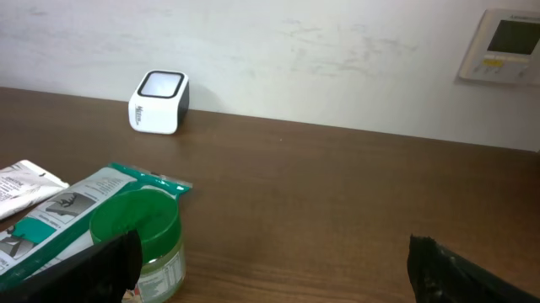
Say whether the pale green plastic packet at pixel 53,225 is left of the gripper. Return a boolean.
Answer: true
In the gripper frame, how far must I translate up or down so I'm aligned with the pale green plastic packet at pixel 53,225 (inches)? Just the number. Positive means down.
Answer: 4.6
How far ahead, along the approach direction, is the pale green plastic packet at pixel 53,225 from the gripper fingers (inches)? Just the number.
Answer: 5.9
